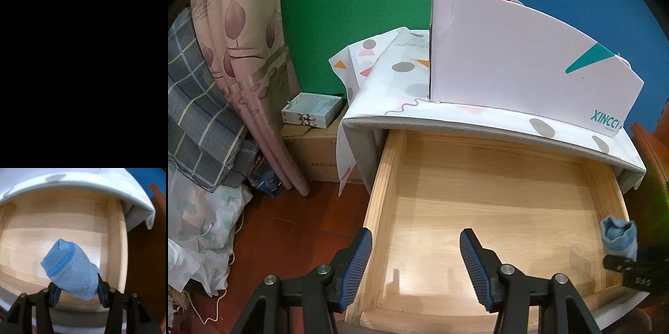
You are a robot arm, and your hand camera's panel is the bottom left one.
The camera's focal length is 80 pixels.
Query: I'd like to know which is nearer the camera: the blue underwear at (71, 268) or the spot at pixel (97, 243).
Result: the blue underwear at (71, 268)
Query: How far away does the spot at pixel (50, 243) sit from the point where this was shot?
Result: 20.4 centimeters
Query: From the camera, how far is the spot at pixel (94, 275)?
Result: 9.0 centimeters
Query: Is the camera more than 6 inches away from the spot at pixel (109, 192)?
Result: no
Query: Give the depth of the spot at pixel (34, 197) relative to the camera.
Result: 19.8 centimeters
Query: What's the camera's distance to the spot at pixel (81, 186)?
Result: 8.2 centimeters
